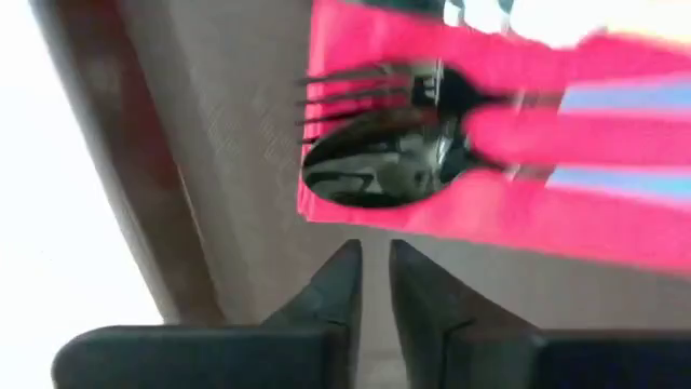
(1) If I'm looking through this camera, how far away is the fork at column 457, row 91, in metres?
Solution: Around 0.117 m
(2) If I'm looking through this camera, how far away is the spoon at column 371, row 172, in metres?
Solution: Around 0.119 m
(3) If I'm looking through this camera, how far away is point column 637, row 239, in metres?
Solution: Around 0.135 m
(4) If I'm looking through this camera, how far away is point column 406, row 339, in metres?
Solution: Around 0.087 m
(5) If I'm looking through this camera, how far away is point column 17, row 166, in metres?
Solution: Around 0.159 m
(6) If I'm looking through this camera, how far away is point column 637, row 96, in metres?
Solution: Around 0.113 m
